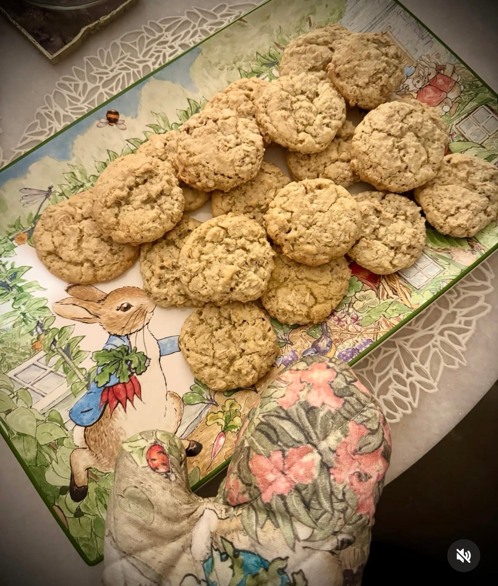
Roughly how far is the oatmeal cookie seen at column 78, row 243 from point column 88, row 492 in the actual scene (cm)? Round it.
17 cm.
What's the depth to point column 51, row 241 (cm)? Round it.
42 cm.
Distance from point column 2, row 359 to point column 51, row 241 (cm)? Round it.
9 cm.
